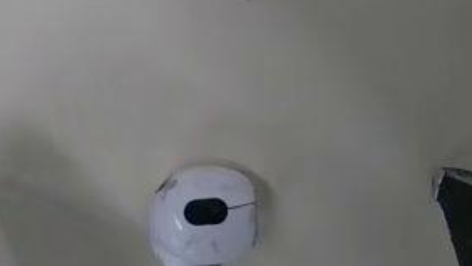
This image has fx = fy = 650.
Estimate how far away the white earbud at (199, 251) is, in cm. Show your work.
Physical size ≈ 1.5 cm
Opposite edges: (154, 251), (245, 251)
Apparent size = 245 - 154 = 91 px
Distance = focal length × physical size / apparent size = 650 × 1.5 / 91 = 10.7 cm
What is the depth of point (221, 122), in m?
0.104
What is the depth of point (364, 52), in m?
0.098
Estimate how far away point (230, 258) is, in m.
0.105
